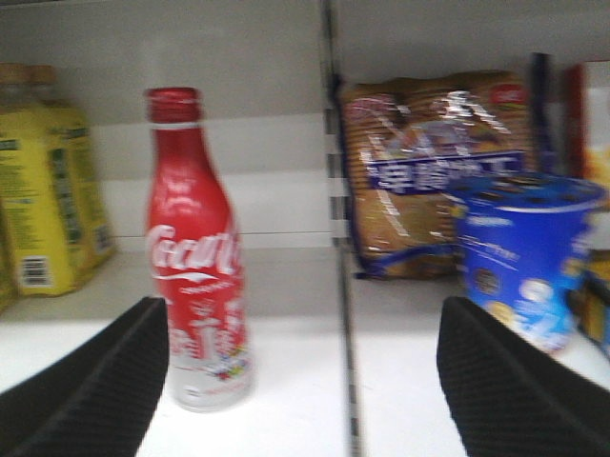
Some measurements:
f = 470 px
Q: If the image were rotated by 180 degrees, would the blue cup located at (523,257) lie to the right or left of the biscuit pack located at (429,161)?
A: Left.
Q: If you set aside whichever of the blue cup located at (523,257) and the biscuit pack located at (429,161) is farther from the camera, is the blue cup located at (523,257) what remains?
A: Yes.
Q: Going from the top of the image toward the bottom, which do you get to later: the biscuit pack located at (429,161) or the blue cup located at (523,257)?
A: The blue cup.
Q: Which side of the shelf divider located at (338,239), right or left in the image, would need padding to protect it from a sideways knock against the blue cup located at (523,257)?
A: Right.
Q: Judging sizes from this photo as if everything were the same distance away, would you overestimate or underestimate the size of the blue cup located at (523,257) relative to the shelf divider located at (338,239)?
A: Overestimate.
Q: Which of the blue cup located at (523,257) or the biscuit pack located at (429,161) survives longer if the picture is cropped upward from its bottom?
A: The biscuit pack.
